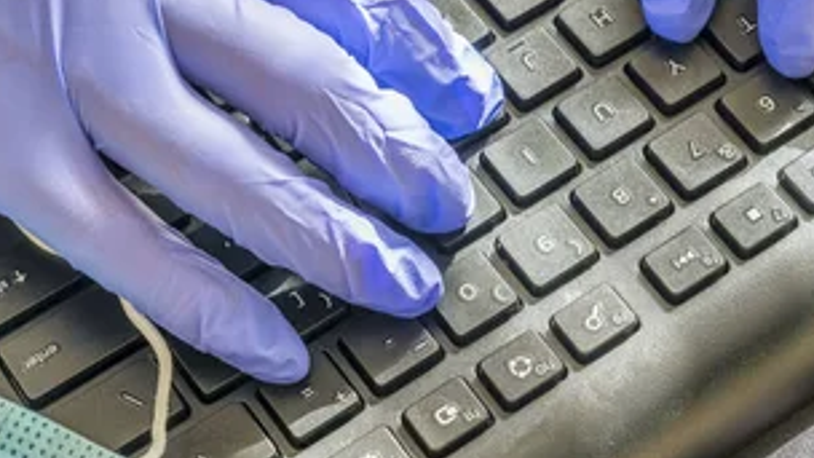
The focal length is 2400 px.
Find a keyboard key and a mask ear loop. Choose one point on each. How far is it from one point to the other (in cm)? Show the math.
Keyboard key: at (68, 346), depth ≈ 52.5 cm
Mask ear loop: at (33, 239), depth ≈ 54.0 cm
Gap in the image plane ≈ 2.6 cm
Depth gap = 54.0 − 52.5 = 1.5 cm
Total distance = √(gap in the image plane² + depth gap²) = √(2.6² + 1.5²) = 3.0 cm
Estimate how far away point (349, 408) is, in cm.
51.9
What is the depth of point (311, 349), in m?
0.53
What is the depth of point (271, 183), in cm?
52.5
